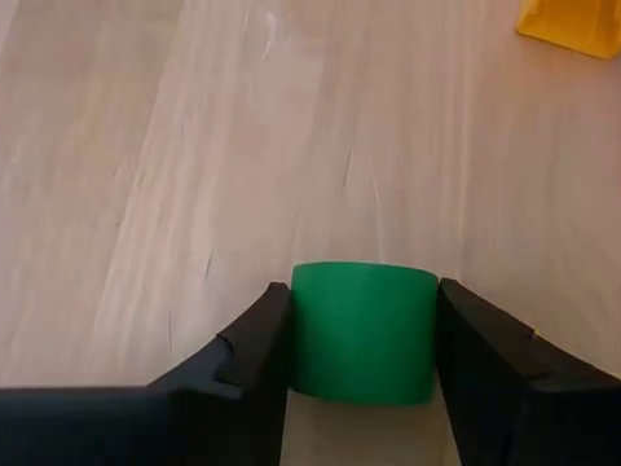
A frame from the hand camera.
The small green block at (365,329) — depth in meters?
0.087 meters
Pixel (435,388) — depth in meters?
0.087 meters
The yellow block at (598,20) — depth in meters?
0.116 meters
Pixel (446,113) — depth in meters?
0.123 meters
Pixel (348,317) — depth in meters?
0.088 meters
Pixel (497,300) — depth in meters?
0.111 meters
